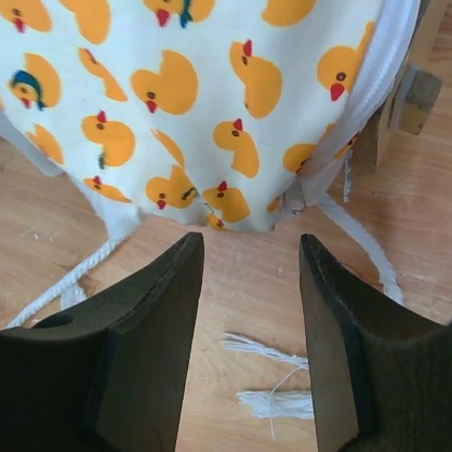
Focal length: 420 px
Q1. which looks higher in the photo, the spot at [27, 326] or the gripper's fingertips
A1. The gripper's fingertips

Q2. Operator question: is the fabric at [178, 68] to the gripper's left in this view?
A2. Yes

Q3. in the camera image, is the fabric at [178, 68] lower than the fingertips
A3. No

